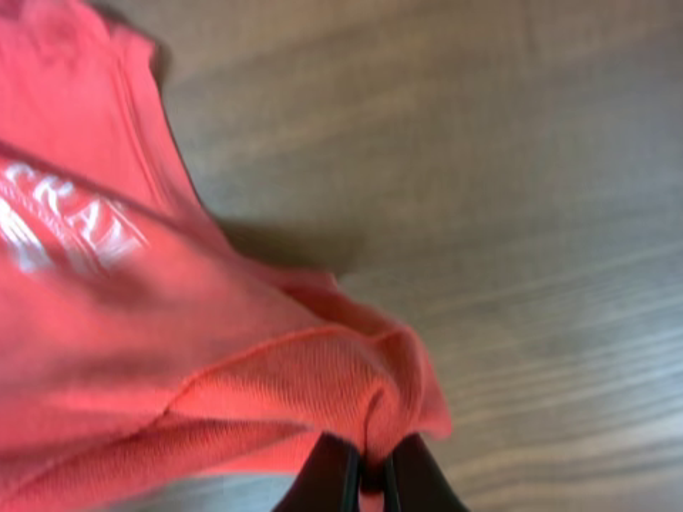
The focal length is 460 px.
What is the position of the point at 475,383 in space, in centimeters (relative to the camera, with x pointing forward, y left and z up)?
(28.5, -8.5, -8.0)

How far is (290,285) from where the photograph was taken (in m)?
0.291

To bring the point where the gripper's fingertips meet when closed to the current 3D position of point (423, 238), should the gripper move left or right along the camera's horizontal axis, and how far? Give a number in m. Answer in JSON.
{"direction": "right", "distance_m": 0.043}

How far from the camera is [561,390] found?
27.9 cm

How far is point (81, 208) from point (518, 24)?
28.6 centimetres

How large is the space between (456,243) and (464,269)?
0.054 ft

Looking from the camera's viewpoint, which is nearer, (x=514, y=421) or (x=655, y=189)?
(x=655, y=189)

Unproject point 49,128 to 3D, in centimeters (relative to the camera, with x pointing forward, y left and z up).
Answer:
(29.9, 18.0, 7.9)

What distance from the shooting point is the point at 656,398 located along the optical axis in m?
0.272

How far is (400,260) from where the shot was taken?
0.281m

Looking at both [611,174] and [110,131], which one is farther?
[110,131]

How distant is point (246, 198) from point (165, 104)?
74mm

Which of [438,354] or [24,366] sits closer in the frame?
[438,354]

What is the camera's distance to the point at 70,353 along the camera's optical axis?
1.015 feet

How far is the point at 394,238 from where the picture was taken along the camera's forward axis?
28.0cm

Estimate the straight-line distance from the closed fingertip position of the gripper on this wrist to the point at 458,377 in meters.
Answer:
0.207

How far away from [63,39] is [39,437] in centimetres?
24.9

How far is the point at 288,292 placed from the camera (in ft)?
0.958

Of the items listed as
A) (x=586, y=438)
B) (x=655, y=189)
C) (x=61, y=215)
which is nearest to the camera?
(x=655, y=189)

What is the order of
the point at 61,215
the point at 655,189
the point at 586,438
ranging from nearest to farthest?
the point at 655,189
the point at 586,438
the point at 61,215

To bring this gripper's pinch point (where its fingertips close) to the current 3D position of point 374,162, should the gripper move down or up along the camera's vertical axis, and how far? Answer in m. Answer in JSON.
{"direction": "up", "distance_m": 0.090}

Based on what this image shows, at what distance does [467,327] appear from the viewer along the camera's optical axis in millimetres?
281

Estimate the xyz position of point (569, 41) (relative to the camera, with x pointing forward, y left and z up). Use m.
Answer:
(0.252, -0.130, 0.122)

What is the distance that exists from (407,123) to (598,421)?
0.221 metres

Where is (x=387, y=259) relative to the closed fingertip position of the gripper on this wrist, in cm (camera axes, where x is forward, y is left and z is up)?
(18.7, -2.1, 3.2)

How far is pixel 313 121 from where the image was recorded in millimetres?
277

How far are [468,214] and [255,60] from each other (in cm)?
15.6
